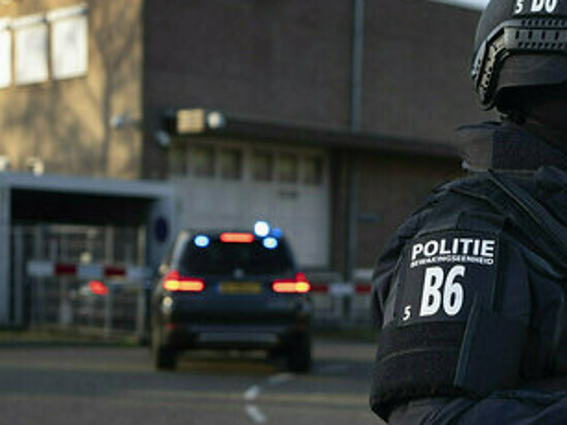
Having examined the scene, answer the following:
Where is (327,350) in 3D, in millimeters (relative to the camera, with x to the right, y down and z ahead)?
(730, 2259, 18089)

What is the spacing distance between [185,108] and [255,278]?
13.1m

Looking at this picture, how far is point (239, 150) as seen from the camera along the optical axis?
2737cm

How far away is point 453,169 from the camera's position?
104ft

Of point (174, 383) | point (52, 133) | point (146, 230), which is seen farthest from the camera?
point (52, 133)

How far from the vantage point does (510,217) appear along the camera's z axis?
1.97 meters

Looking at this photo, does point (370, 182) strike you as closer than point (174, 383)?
No

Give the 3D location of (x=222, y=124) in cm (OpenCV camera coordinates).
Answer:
(-127, -186, 2387)

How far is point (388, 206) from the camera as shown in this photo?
1160 inches

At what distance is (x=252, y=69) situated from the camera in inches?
1060

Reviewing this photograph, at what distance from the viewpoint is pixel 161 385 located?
12.2 m

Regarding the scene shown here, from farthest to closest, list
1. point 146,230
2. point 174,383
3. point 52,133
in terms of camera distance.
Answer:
1. point 52,133
2. point 146,230
3. point 174,383

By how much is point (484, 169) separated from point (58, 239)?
66.0 ft

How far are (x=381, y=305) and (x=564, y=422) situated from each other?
0.47 meters

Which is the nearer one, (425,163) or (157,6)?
(157,6)

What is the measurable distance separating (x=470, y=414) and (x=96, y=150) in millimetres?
25009

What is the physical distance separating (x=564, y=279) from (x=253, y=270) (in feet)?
37.5

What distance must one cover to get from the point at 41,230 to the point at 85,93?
6.24 metres

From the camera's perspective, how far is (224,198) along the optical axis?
27171 mm

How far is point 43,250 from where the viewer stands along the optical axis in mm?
21628

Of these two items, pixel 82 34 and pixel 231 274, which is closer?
pixel 231 274

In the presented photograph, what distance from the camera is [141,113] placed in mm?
25007

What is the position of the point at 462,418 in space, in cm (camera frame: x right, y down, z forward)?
(30, 34, 182)
